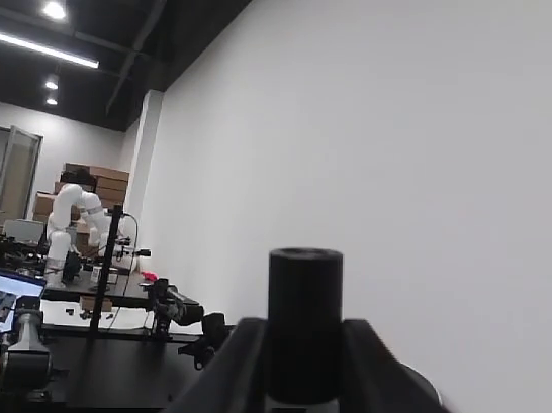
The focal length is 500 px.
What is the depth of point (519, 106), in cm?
110.5
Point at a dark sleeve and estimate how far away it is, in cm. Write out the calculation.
Pixel: (304, 288)
Opposite edges: (303, 404), (305, 249)
Apparent span = √((305 - 303)² + (404 - 249)²) = 155 px
Real span ≈ 3.5 cm
Distance = focal length × real span / apparent span = 500 × 3.5 / 155 = 11.3 cm
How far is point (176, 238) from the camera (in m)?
3.384
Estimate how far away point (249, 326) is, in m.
0.109
